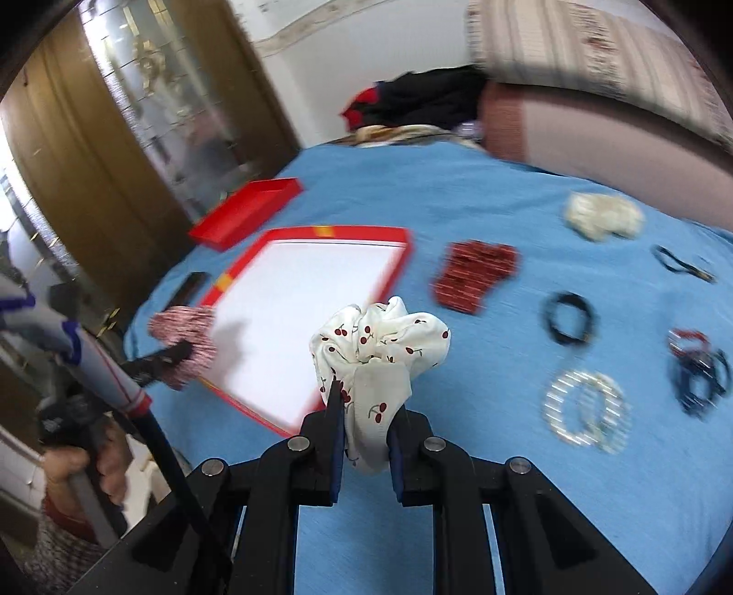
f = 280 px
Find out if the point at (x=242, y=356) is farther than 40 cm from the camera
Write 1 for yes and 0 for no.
0
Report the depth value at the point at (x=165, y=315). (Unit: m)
~0.26 m
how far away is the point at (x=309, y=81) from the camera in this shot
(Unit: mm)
~843 mm
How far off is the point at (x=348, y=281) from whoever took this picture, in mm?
~334 mm
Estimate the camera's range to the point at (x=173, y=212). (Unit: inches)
~31 in
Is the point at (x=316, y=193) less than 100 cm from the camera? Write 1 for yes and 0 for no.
1
